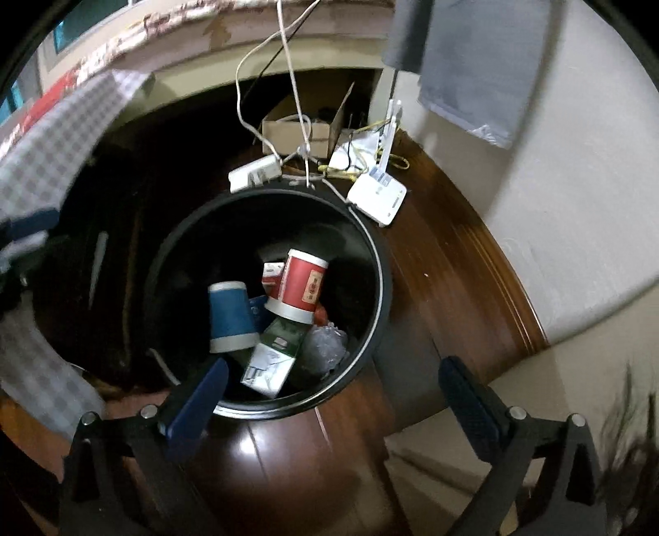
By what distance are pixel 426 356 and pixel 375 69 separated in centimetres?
75.5

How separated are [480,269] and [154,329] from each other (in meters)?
0.583

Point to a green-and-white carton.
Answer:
(272, 363)

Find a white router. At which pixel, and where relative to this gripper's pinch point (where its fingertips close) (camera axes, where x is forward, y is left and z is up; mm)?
(377, 194), offset (416, -101, 241)

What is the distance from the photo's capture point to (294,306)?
0.305 metres

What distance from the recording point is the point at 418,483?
202 mm

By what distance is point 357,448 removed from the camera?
354 mm

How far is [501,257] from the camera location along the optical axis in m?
0.452

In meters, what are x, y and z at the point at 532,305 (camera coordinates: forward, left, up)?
(0.398, -0.408, -0.044)

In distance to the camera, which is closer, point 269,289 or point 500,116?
point 500,116

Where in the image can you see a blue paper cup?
[231, 316]

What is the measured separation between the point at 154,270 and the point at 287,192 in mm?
168

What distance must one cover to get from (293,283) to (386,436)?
11.69 inches

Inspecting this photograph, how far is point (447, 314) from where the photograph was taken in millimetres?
460

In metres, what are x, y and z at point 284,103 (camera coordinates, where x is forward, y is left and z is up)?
(0.638, 0.150, 0.567)

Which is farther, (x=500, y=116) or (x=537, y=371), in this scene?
(x=537, y=371)

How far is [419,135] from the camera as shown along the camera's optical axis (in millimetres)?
590

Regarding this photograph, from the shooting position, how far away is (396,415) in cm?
38.0

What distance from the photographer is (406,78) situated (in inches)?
19.96

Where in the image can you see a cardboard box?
[297,130]

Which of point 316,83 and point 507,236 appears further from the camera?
point 316,83

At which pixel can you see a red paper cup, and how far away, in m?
(301,287), 0.307 m
